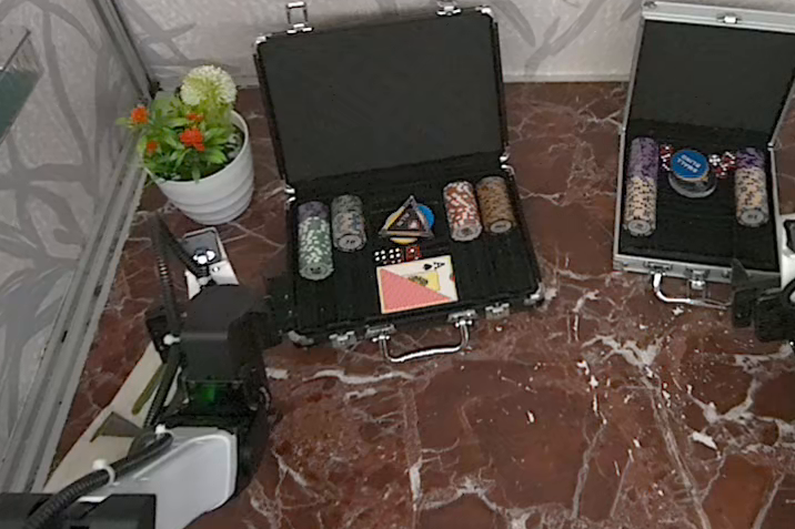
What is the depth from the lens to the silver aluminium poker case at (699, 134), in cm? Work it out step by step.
Edges: (622, 123), (776, 146)
Real size ≈ 21.1 cm
Size in pixels = √((776 − 622)² + (146 − 123)²) = 156 px
Focal length ≈ 820 px
Depth = focal length × real size / size in pixels = 820 × 21.1 / 156 = 110.9 cm
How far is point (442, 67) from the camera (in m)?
1.030
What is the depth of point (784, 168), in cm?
111.3
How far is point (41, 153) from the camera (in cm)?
102.2
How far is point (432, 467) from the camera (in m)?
0.869
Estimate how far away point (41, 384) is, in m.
0.979
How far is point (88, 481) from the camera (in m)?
0.494
